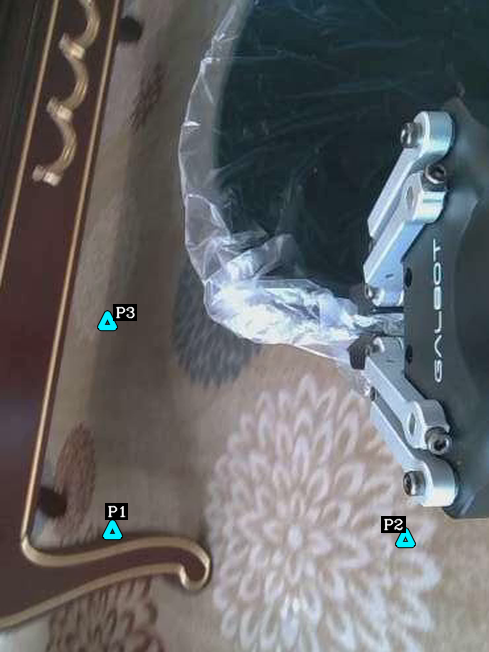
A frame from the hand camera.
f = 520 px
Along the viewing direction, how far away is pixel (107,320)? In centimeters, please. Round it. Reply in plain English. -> Its depth is about 143 cm.
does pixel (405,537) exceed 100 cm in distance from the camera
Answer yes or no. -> no
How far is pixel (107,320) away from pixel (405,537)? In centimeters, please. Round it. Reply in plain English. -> Around 105 cm, point to point.
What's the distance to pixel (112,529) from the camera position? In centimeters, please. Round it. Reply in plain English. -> About 112 cm.
